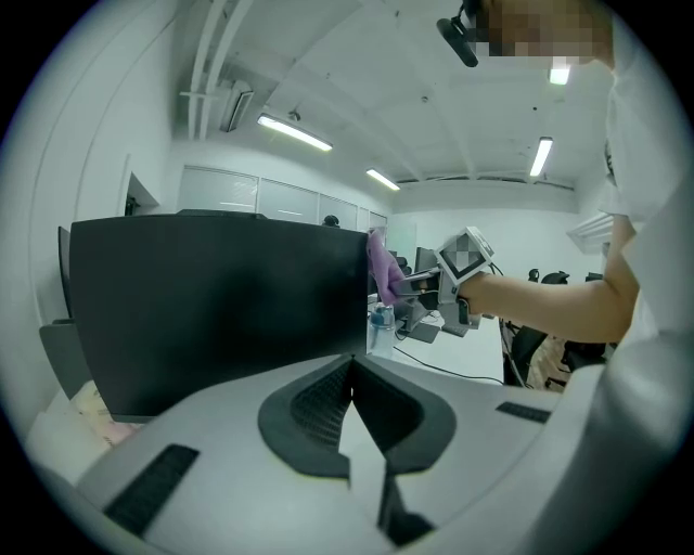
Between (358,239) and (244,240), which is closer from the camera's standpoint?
(244,240)

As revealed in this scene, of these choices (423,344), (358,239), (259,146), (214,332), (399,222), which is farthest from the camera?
(399,222)

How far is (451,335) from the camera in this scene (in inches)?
30.11

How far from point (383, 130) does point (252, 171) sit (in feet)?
8.144

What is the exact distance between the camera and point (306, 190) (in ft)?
9.453

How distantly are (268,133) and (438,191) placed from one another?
424.7cm

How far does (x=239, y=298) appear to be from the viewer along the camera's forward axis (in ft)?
0.690

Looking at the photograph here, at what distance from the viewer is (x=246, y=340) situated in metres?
0.218

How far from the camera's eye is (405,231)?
450.5 cm

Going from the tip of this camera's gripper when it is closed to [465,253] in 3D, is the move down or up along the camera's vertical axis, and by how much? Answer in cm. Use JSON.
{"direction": "up", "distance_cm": 8.6}

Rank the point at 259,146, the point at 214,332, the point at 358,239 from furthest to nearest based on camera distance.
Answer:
the point at 259,146 → the point at 358,239 → the point at 214,332

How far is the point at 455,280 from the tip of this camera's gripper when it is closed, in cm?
18.9

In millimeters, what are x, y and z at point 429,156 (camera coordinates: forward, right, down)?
(3040, 1852, -2747)

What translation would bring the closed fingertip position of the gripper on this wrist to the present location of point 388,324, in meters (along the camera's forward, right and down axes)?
(0.308, 0.097, 0.076)

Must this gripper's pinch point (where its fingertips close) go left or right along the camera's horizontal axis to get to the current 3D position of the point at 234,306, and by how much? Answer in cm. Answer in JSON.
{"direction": "left", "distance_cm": 17.4}

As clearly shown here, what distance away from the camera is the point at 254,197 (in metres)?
2.270

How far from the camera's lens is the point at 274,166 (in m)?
2.371

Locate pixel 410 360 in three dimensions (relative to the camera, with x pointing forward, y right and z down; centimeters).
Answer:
(57.2, 23.7, 32.9)

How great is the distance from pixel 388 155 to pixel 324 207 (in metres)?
2.002

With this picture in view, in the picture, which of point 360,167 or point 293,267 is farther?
point 360,167

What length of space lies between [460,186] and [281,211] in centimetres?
439.3

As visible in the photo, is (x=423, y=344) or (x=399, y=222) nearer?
(x=423, y=344)

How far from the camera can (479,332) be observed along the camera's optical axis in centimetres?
77.6

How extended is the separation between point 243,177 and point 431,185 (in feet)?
14.882

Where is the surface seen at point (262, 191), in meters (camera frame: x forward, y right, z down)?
(2.338, -1.420, -1.399)

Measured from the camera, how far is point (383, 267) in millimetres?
331

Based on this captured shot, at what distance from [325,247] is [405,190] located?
525.3cm
